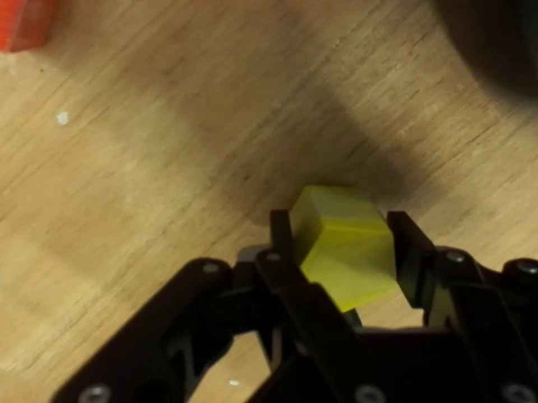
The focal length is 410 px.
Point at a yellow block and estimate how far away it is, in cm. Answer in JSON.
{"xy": [342, 234], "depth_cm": 14.3}
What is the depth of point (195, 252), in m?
0.19
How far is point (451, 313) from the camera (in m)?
0.10
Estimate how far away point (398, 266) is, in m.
0.15
